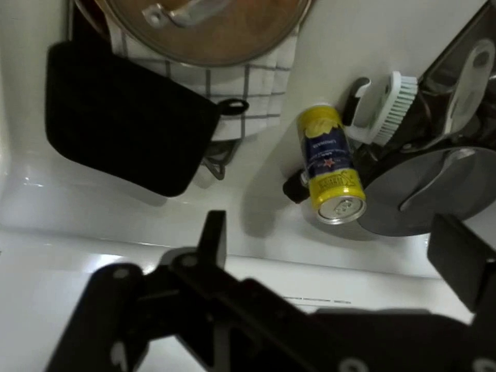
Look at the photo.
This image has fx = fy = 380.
How wide does the hand have to open to take the yellow can (meters)? A rough figure will do. Reply in plain English.
It's about 0.06 m across.
Which is further into the scene, the pan or the yellow can? Reply in plain English.
My answer is the pan.
I'm curious how long the yellow can is. (in meters) A rough figure will do. Reply in plain English.
It's 0.15 m long.
